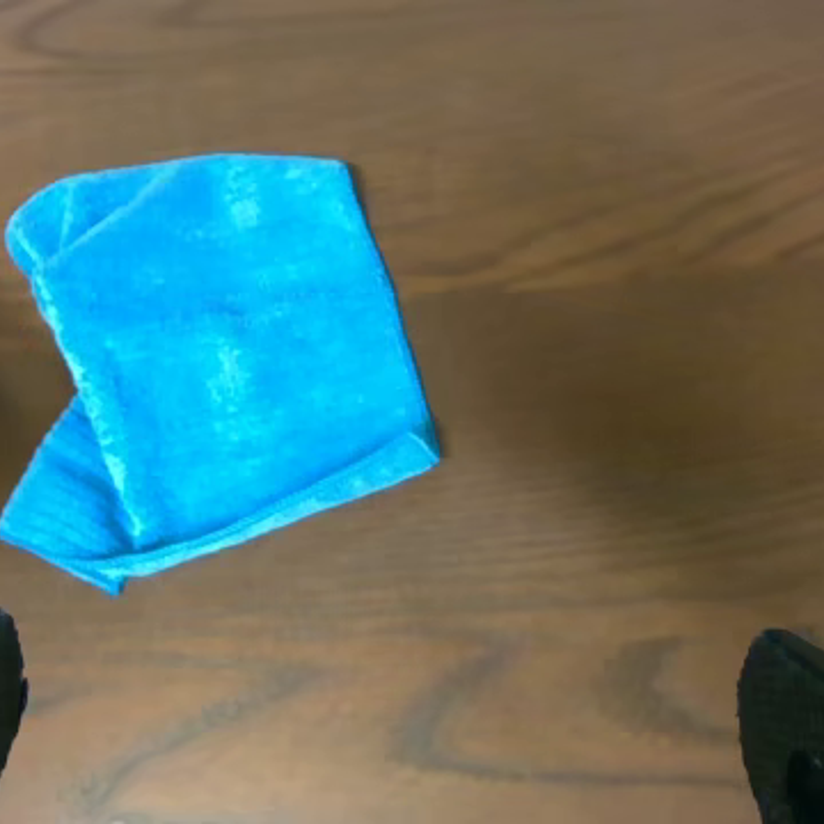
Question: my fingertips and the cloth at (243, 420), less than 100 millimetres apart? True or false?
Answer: False

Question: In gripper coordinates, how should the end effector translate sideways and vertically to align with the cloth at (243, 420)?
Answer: Left: 67 millimetres / down: 85 millimetres

